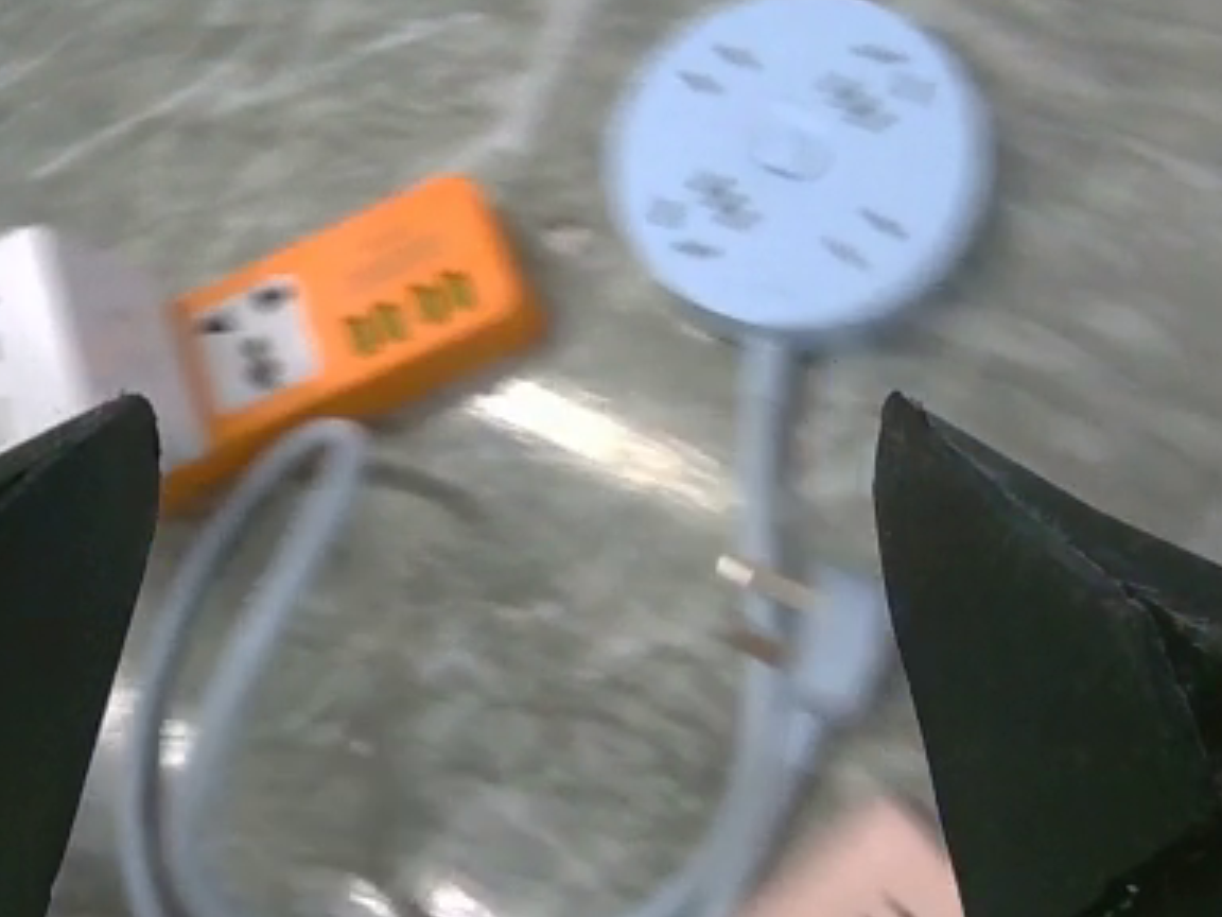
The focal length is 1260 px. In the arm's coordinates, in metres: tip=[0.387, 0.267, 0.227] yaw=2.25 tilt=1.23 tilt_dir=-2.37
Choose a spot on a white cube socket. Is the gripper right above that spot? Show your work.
White cube socket: pixel (36, 326)
Where the gripper would land: (736, 592)
Gap right in the picture: about -0.162 m
Gap up in the picture: about 0.062 m
Picture right, in the arm's axes = (cos(yaw), sin(yaw)) = (cos(2.25), sin(2.25)) = (-0.628, 0.778)
Picture up, in the arm's axes = (-sin(yaw), cos(yaw)) = (-0.778, -0.628)
Move = gap right * picture right + gap up * picture up = -0.162 * (-0.628, 0.778) + 0.062 * (-0.778, -0.628) = (0.054, -0.165) m
Goal = tip + move = (0.387, 0.267) + (0.054, -0.165) = (0.441, 0.102) m
Distance to move = sqrt(0.054^2 + (-0.165)^2) = 0.174 m
Lined up (within 0.02 m)? 0.174 >= 0.02, so no
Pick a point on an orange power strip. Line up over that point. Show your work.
Orange power strip: pixel (405, 300)
Where the gripper would land: (736, 592)
Gap right in the picture: about -0.088 m
Gap up in the picture: about 0.081 m
Picture right, in the arm's axes = (cos(yaw), sin(yaw)) = (cos(2.25), sin(2.25)) = (-0.628, 0.778)
Picture up, in the arm's axes = (-sin(yaw), cos(yaw)) = (-0.778, -0.628)
Move = gap right * picture right + gap up * picture up = -0.088 * (-0.628, 0.778) + 0.081 * (-0.778, -0.628) = (-0.008, -0.119) m
Goal = tip + move = (0.387, 0.267) + (-0.008, -0.119) = (0.379, 0.148) m
Distance to move = sqrt((-0.008)^2 + (-0.119)^2) = 0.119 m
Already lined up (within 0.02 m)? 0.119 >= 0.02, so no
